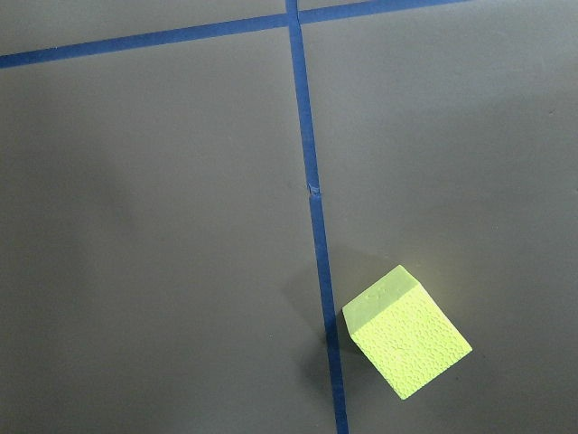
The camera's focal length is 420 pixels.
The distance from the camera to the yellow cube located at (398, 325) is 282 millimeters.
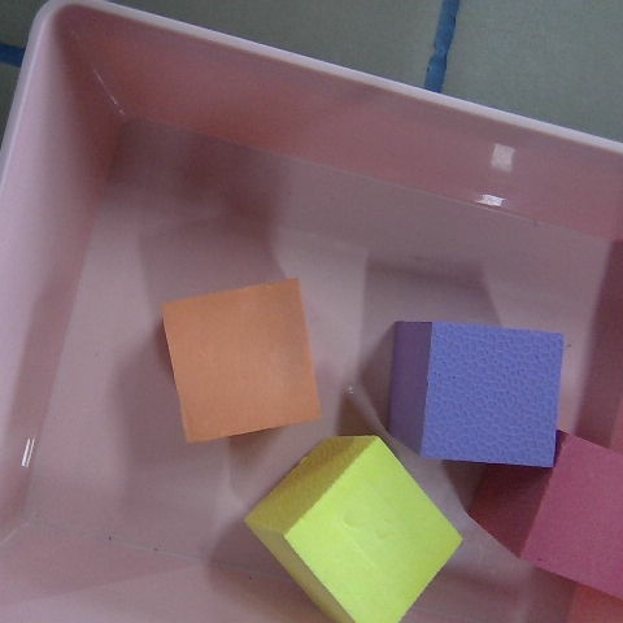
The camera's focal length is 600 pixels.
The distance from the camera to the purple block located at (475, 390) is 267 millimeters.
